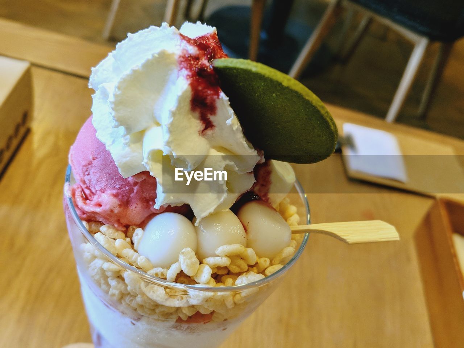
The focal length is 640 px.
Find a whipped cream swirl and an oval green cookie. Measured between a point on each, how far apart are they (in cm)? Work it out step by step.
Whipped cream swirl: at (172, 115), depth: about 23.0 cm
Oval green cookie: at (277, 112), depth: about 23.4 cm
Difference in the image plane: about 3.8 cm
Depth difference = 23.4 - 23.0 = 0.4 cm
Straight-line distance = sqrt(difference in the image plane^2 + depth difference^2) = sqrt(3.8^2 + 0.4^2) = 3.8 cm
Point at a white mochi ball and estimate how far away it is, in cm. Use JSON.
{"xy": [167, 239], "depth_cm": 23.7}
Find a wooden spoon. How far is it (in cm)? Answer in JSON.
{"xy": [352, 231], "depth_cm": 26.0}
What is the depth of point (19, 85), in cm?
35.4
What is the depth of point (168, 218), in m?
0.245
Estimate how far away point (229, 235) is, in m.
0.244
